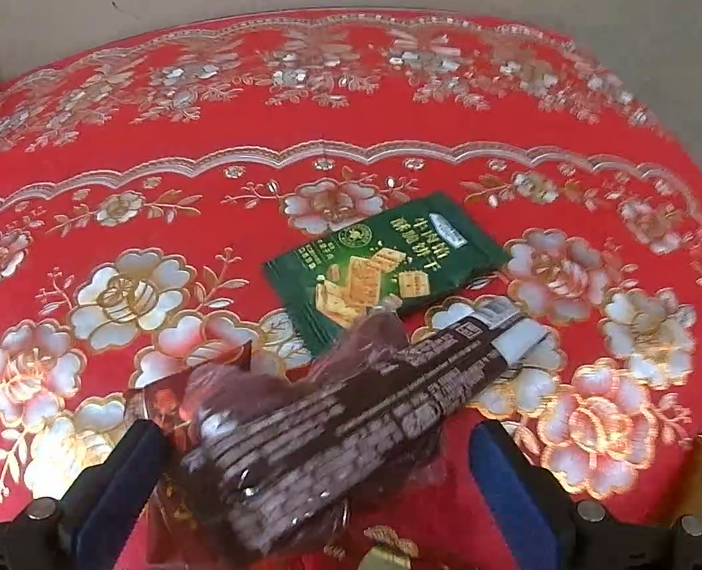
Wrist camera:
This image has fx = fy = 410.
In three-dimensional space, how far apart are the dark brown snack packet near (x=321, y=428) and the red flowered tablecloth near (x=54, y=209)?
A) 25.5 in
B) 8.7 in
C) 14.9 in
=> B
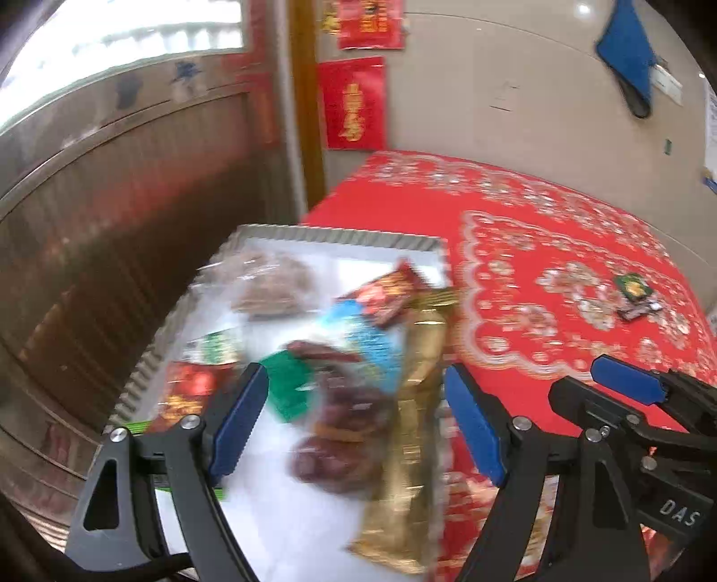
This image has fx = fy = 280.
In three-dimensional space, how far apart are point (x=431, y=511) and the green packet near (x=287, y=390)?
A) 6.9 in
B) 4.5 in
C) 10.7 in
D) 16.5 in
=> B
